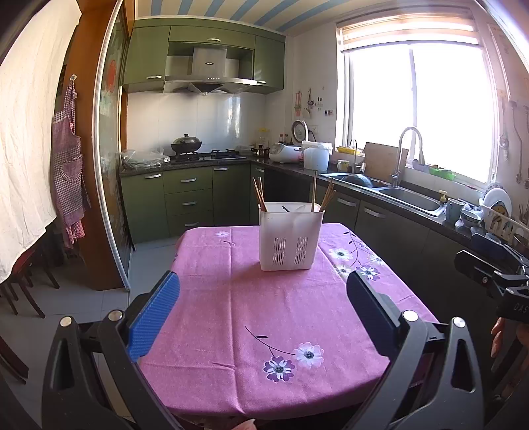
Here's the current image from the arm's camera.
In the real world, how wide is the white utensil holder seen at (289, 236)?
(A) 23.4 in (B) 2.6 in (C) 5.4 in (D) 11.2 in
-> C
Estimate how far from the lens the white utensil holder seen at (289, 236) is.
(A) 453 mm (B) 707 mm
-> A
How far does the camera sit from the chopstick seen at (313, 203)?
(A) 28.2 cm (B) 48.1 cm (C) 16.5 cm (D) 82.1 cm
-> B
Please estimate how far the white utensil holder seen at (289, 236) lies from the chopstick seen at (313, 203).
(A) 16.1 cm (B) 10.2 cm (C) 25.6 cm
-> B
